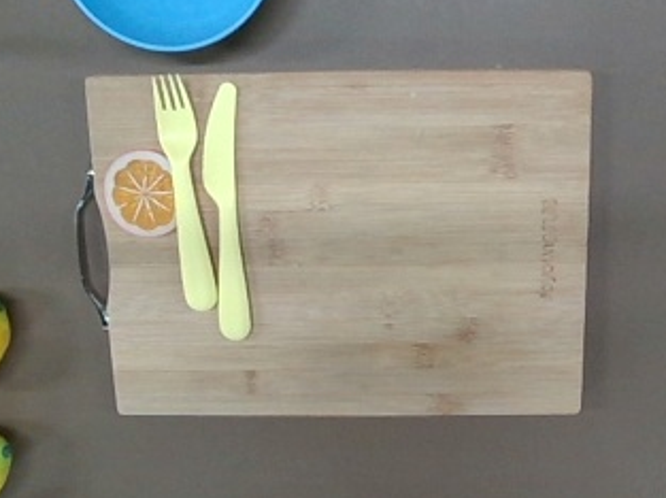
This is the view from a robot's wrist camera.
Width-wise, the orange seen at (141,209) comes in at 1.8 in.
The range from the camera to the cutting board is 21.6 in.
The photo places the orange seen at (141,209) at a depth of 21.6 in.
